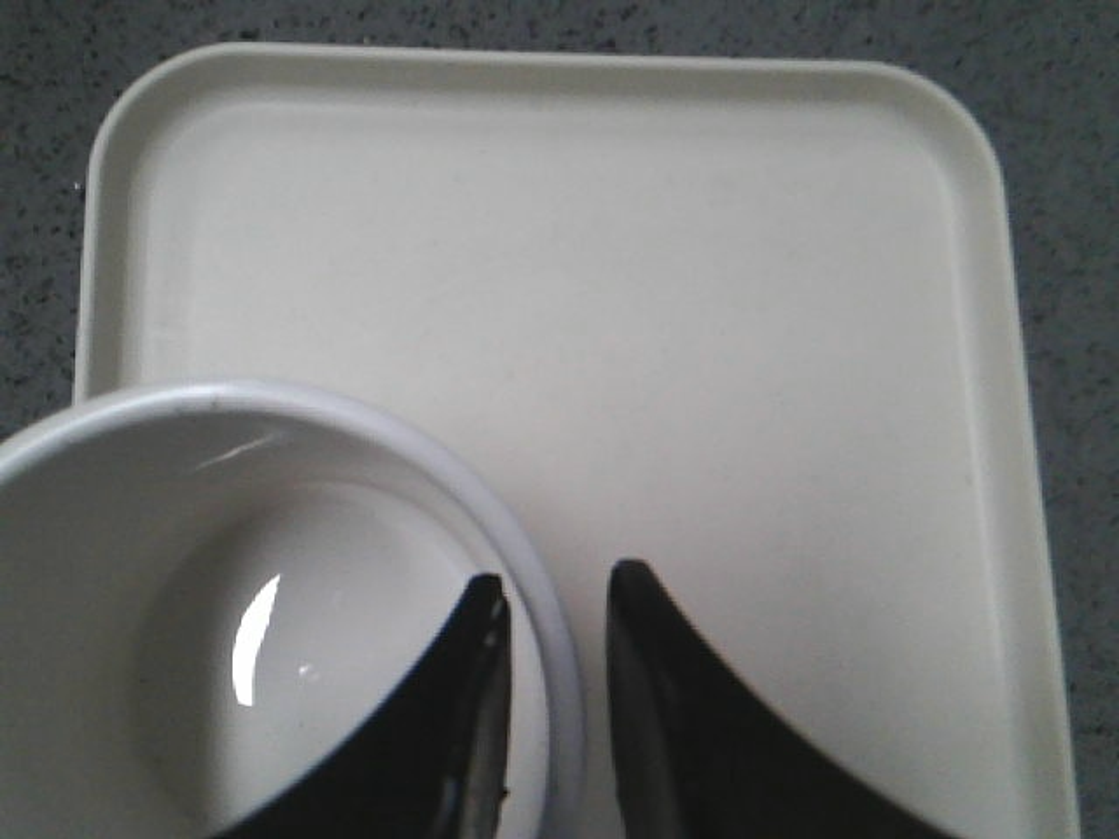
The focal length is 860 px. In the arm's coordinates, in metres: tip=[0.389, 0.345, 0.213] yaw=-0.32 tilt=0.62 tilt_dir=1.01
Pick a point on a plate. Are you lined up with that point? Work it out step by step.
Plate: pixel (700, 263)
Spot straight below the gripper: (576, 635)
Error right in the picture ≈ 0.048 m
Error up in the picture ≈ 0.090 m
Picture right, in the arm's axes = (cos(yaw), sin(yaw)) = (cos(-0.32), sin(-0.32)) = (0.949, -0.315)
Picture up, in the arm's axes = (-sin(yaw), cos(yaw)) = (0.315, 0.949)
Move = error right × picture right + error up × picture up = 0.048 × (0.949, -0.315) + 0.090 × (0.315, 0.949) = (0.074, 0.070) m
Target = tip + move = (0.389, 0.345) + (0.074, 0.070) = (0.463, 0.415) m
Length of the move = √(0.074² + 0.070²) = 0.102 m
Lined up (within 0.02 m)? 0.102 ≥ 0.02, so no
